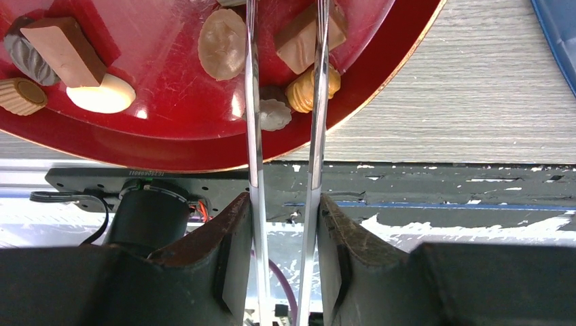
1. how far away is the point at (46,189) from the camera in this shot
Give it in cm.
30.5 cm
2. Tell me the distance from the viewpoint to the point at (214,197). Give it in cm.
28.6 cm
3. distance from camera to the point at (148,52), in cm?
16.8 cm
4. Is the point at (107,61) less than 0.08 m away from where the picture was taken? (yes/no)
No
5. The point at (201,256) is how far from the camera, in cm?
7.2 cm
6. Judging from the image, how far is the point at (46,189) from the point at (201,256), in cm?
32.9 cm
